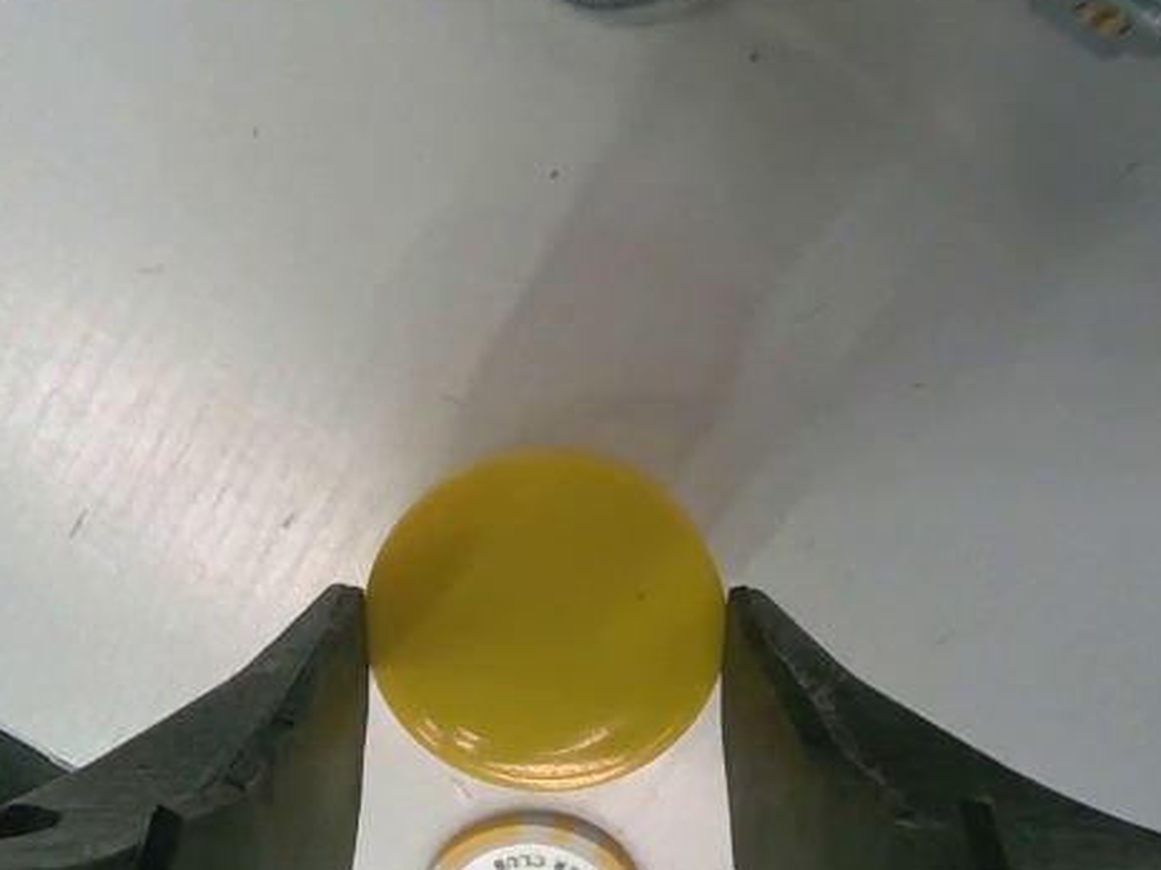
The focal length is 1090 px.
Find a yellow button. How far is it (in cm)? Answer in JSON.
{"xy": [542, 577], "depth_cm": 14.3}
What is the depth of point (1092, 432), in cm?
16.5
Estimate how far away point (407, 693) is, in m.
0.147
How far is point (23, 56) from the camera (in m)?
0.153
